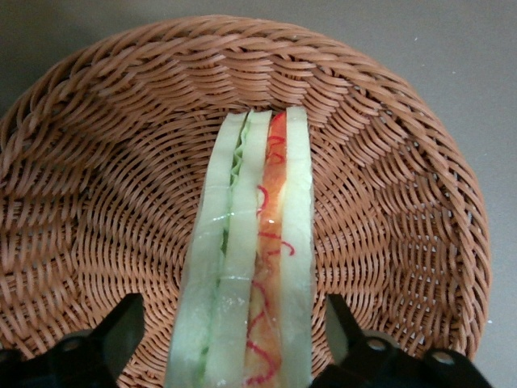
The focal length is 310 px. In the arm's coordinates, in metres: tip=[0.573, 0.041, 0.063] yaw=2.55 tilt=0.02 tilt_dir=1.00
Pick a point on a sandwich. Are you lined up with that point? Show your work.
Sandwich: pixel (250, 267)
Going straight down, the gripper lands at: (242, 260)
Offset right in the picture ≈ 0.008 m
Offset up in the picture ≈ 0.032 m, ignoring height (the point only appears below the landing spot because of the viewpoint)
Picture right, in the arm's axes = (cos(yaw), sin(yaw)) = (cos(2.55), sin(2.55)) = (-0.830, 0.558)
Picture up, in the arm's axes = (-sin(yaw), cos(yaw)) = (-0.558, -0.830)
Move = offset right · picture right + offset up · picture up = 0.008 · (-0.830, 0.558) + 0.032 · (-0.558, -0.830) = (-0.024, -0.022) m
Goal = tip + move = (0.573, 0.041) + (-0.024, -0.022) = (0.549, 0.019) m
Length of the move = √((-0.024)² + (-0.022)²) = 0.033 m
Lined up (within 0.02 m)? 0.033 ≥ 0.02, so no
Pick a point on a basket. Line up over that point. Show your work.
Basket: pixel (97, 202)
Going straight down, the gripper lands at: (242, 260)
Offset right in the picture ≈ -0.095 m
Offset up in the picture ≈ 0.042 m
Picture right, in the arm's axes = (cos(yaw), sin(yaw)) = (cos(2.55), sin(2.55)) = (-0.830, 0.558)
Picture up, in the arm's axes = (-sin(yaw), cos(yaw)) = (-0.558, -0.830)
Move = offset right · picture right + offset up · picture up = -0.095 · (-0.830, 0.558) + 0.042 · (-0.558, -0.830) = (0.055, -0.088) m
Goal = tip + move = (0.573, 0.041) + (0.055, -0.088) = (0.628, -0.047) m
Length of the move = √(0.055² + (-0.088)²) = 0.104 m
Lined up to begin with (within 0.02 m)? 0.104 ≥ 0.02, so no
